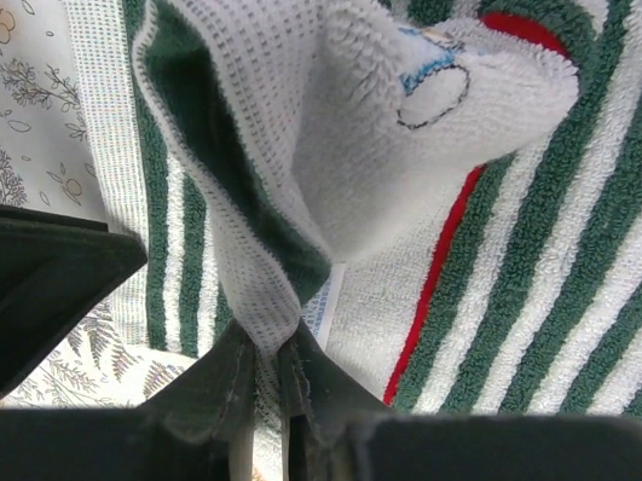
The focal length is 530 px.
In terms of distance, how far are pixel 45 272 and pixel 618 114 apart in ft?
0.572

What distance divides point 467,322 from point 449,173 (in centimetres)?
5.8

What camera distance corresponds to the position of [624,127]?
131 millimetres

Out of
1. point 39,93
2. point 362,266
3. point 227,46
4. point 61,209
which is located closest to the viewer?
point 227,46

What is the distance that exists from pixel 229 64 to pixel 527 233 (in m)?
0.098

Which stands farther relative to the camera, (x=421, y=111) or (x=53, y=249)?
(x=53, y=249)

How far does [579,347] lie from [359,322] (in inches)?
2.63

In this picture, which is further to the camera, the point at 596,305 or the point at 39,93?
the point at 39,93

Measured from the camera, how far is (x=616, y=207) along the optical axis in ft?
0.459

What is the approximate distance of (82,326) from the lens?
25.2 cm

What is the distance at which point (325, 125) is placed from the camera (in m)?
0.114

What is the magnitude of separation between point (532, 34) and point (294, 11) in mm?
60

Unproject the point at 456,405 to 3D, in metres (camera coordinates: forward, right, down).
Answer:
(0.187, 0.047, 0.058)

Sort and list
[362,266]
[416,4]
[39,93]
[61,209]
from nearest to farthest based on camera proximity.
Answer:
1. [416,4]
2. [362,266]
3. [39,93]
4. [61,209]

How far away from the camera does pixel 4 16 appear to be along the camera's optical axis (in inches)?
7.15

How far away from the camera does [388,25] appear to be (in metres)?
0.104

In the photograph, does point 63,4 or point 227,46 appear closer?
point 227,46

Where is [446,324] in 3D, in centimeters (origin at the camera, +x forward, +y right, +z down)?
(17.1, 4.0, 2.7)

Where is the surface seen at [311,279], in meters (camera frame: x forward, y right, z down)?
(0.133, -0.003, 0.010)

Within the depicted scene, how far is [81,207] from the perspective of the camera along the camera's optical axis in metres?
0.214

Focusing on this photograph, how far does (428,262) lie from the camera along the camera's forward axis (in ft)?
0.532

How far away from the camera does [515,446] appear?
0.034 meters
